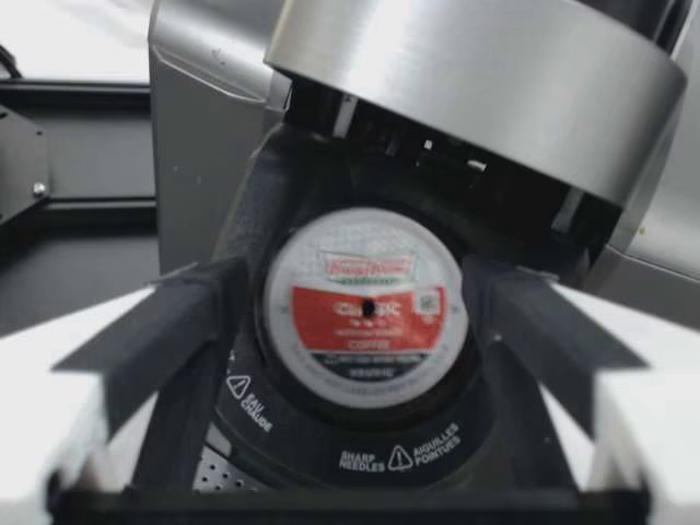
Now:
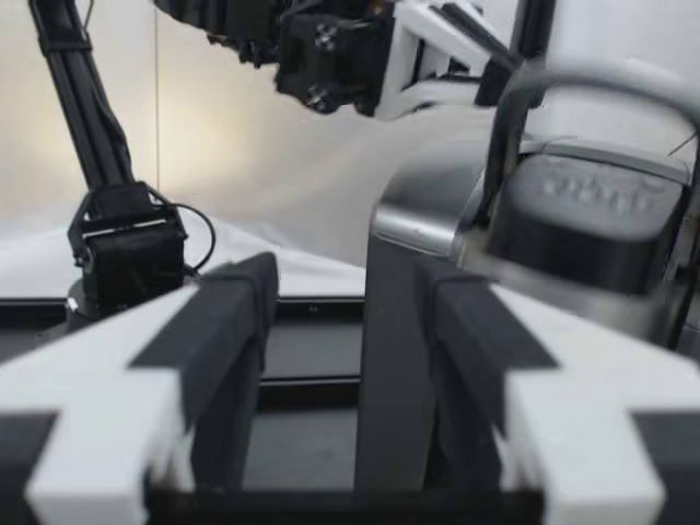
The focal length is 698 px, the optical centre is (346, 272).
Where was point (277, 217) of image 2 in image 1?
out of view
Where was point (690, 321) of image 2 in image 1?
[616, 242]
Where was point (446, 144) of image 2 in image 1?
out of view
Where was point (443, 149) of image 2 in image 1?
out of view
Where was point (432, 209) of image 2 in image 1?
[246, 21]
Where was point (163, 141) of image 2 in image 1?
out of view
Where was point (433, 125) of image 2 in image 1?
out of view
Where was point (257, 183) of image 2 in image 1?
out of view
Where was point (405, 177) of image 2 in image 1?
out of view
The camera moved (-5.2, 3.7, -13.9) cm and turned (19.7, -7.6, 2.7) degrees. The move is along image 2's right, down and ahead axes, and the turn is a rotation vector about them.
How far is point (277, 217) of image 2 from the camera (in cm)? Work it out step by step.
In image 1: out of view, so can't triangulate
Depth by eye ≈ 102.6 cm
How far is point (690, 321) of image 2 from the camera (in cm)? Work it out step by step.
In image 1: (616, 242)
Lens distortion: small
Corrected for the turn = (616, 242) rotated by (-19.7, 7.6, -2.7) degrees = (749, 478)
Disparity in y = 478 - 321 = 157 px
Pixels from centre = 478 - 272 = 206 px
Depth = (focal length · move down - pixels from centre · move ahead) / disparity = (698 · 3.7 - 206 · (-13.9)) / 157 = (2582.6 - (-2863.4)) / 157 = 5446 / 157 = 34.7 cm
